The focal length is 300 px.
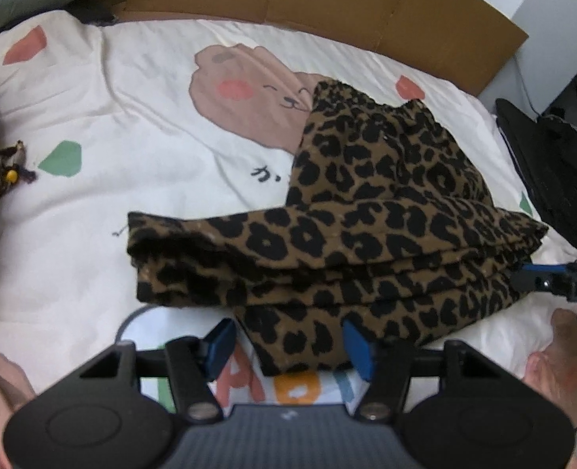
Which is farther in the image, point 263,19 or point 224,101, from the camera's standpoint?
point 263,19

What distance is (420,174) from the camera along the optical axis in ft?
0.754

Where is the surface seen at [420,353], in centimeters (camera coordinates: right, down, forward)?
(4.6, 4.0, 8.8)

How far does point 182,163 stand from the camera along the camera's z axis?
0.214 m

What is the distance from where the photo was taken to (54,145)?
0.633ft

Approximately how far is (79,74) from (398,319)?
15.64 inches

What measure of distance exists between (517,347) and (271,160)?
292mm

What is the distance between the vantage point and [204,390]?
0.215ft

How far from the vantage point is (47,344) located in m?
0.128

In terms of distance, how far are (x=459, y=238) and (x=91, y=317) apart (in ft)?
0.824

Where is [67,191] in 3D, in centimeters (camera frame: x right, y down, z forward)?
(-17.0, -3.7, 17.9)

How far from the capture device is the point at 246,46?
12.76 inches

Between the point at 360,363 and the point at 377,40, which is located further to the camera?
the point at 377,40

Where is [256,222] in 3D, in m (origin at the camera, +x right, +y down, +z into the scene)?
(-0.018, -0.007, 0.166)

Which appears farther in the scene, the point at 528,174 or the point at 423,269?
the point at 528,174

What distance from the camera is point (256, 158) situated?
23.2cm

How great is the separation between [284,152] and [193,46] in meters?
0.213

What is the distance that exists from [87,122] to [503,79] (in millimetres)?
675

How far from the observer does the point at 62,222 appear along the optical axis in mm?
168

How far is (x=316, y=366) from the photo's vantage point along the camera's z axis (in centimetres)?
14.9

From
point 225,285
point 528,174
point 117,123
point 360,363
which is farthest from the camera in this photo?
point 528,174

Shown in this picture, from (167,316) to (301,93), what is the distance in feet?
0.815

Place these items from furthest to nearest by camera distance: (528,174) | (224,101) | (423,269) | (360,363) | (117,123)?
(528,174) > (224,101) > (117,123) > (423,269) > (360,363)
